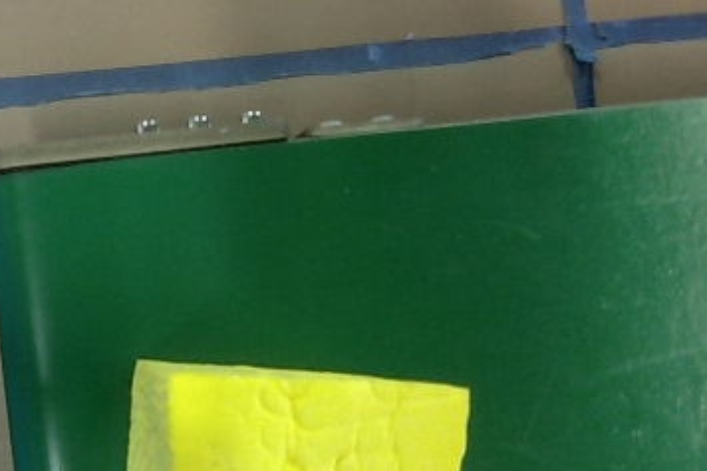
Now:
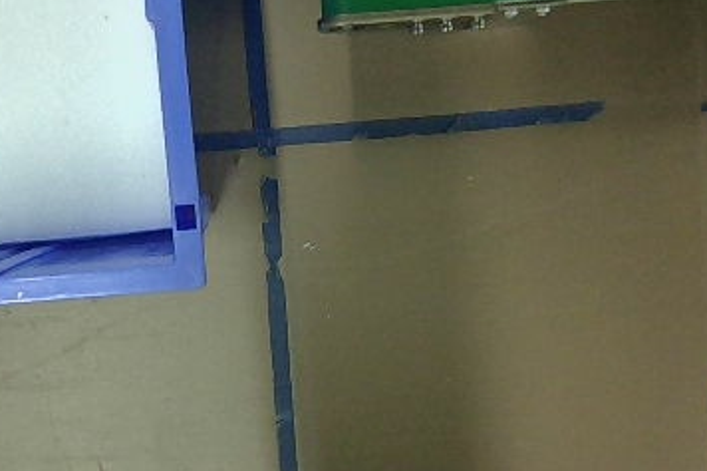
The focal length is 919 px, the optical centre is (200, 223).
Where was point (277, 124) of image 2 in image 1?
out of view
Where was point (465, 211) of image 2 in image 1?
out of view
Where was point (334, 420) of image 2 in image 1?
out of view
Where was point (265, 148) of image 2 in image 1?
out of view
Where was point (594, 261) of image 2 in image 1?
out of view
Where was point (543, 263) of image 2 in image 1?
out of view
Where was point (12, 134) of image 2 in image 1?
out of view
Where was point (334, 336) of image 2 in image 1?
out of view
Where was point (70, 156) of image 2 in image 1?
out of view
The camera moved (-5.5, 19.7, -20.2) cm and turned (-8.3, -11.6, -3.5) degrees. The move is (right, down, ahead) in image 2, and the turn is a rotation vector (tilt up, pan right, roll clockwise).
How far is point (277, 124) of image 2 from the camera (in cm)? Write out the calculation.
Match in image 1: out of view, so can't triangulate
Depth by eye ≈ 50.6 cm
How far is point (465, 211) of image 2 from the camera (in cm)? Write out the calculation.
Match in image 1: out of view, so can't triangulate
Depth by eye ≈ 50.4 cm
